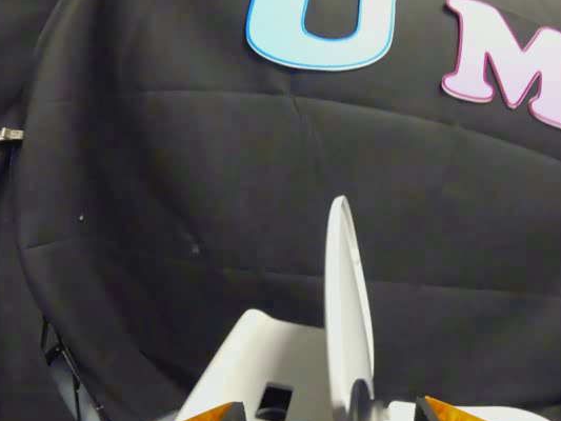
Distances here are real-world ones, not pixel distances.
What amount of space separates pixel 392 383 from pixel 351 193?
22.43 inches

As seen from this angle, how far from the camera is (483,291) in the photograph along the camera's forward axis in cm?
67.3

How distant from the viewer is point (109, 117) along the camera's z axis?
0.671m

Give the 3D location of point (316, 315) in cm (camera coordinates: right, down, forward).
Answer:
(7.5, 26.1, 71.7)

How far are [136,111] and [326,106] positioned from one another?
0.391 meters

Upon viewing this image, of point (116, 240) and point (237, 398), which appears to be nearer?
point (237, 398)

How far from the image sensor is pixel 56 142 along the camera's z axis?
2.233 feet

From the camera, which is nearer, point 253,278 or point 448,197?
point 448,197

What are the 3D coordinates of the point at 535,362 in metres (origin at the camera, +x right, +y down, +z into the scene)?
(0.726, 0.473, 0.695)

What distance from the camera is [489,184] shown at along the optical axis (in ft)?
2.070

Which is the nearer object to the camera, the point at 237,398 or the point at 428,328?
the point at 237,398

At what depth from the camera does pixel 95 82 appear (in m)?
0.657

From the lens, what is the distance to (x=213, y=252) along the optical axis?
0.709 metres

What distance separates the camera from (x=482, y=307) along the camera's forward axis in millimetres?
680

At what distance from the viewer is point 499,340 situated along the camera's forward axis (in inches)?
27.25

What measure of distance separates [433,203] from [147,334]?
0.759 metres

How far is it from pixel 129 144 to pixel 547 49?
961 mm
